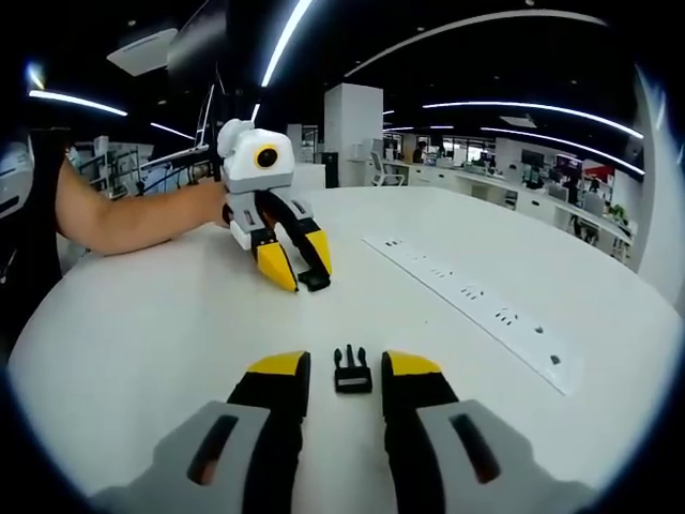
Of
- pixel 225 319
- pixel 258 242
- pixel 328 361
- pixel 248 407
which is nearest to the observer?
pixel 248 407

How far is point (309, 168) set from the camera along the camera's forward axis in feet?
6.51

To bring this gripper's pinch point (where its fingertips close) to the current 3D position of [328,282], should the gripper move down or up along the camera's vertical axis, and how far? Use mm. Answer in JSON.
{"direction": "up", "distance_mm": 32}

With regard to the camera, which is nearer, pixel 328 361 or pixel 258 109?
pixel 328 361

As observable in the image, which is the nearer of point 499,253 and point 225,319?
point 225,319

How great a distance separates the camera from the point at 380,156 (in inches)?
125.93

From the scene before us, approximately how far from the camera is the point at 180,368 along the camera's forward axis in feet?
0.34

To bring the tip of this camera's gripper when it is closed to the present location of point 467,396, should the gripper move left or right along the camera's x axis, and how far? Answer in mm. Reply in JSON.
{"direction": "right", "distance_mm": 58}

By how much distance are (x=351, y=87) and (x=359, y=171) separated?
1976 millimetres

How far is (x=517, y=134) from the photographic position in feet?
11.80

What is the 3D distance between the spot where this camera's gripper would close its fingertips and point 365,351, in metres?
0.006

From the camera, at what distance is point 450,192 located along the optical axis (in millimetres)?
741

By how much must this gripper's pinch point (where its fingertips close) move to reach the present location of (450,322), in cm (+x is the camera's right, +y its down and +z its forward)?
(7.0, -0.5, 2.2)

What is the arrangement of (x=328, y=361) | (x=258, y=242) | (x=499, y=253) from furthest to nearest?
(x=499, y=253) → (x=258, y=242) → (x=328, y=361)

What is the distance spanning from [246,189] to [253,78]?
5001 mm

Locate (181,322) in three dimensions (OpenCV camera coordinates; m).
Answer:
(-0.128, 0.054, 0.143)

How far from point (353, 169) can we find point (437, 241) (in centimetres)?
447.8

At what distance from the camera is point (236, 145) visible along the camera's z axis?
7.32 inches

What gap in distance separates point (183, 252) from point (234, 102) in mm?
1621

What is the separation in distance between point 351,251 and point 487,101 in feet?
17.01

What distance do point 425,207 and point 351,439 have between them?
494 millimetres

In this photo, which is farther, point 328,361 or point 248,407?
point 328,361

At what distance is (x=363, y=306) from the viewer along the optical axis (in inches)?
6.75

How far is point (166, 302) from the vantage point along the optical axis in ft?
0.54

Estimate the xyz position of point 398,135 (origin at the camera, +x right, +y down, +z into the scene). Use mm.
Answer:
(1477, -3108, 5142)

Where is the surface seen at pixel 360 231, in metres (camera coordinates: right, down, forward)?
(0.027, -0.035, 0.327)

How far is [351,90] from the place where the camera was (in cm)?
389.6
